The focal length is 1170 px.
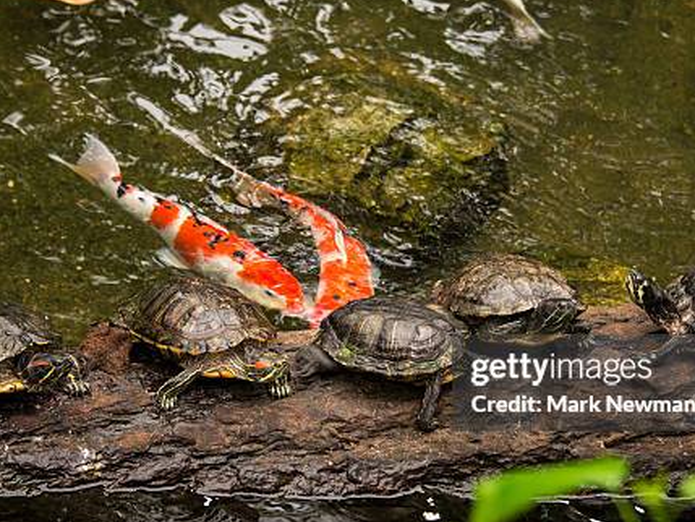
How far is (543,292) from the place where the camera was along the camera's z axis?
5.52 meters

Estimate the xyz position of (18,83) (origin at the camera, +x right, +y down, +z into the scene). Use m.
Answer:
(-2.31, -1.25, 8.26)

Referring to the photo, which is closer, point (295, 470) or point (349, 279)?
point (295, 470)

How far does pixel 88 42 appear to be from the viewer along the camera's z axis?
8721 mm

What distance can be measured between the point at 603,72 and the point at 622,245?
6.23 feet

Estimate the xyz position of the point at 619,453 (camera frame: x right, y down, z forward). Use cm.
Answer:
(125, 88, 536)

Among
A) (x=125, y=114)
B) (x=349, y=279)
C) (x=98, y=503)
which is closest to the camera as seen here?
(x=98, y=503)

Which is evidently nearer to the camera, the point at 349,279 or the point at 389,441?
the point at 389,441

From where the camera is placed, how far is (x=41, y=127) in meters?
7.92

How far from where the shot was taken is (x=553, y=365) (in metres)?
5.48

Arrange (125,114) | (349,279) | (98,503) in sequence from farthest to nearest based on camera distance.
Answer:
(125,114), (349,279), (98,503)

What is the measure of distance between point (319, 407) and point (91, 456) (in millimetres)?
1026

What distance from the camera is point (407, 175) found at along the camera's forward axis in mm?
7661

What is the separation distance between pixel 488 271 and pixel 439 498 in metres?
1.13

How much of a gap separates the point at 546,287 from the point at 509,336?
0.95 ft

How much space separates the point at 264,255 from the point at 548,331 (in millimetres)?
2049

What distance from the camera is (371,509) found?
17.1 feet

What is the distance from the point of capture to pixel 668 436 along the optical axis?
211 inches

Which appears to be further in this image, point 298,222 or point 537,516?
point 298,222

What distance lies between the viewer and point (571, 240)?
296 inches

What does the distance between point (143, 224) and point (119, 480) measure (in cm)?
244

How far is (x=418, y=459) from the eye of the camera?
5.26 metres

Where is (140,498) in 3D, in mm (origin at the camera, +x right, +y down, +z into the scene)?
(-912, 1044, 5152)
